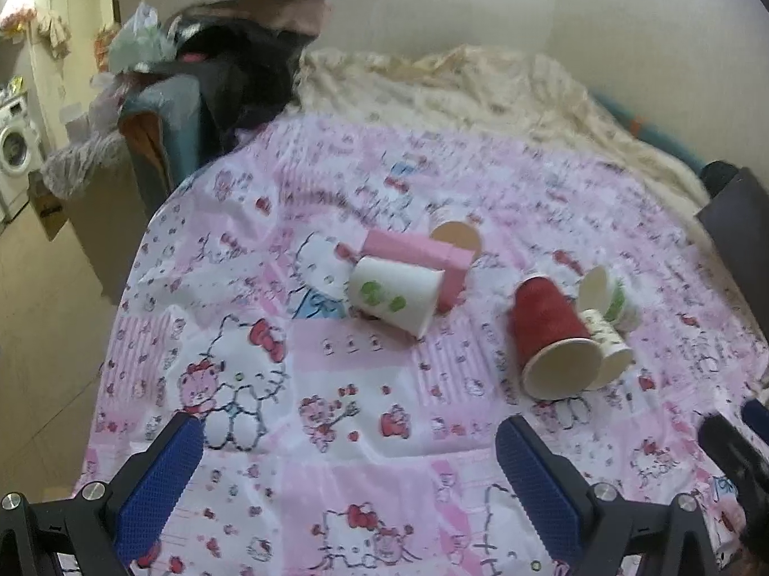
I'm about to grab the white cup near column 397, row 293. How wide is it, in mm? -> Close to 56 millimetres.
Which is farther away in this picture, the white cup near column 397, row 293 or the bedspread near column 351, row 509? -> The more distant is the white cup.
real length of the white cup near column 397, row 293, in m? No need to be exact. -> Roughly 0.09 metres at its longest.
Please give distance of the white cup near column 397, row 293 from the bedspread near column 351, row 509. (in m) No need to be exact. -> 0.19 metres or so.
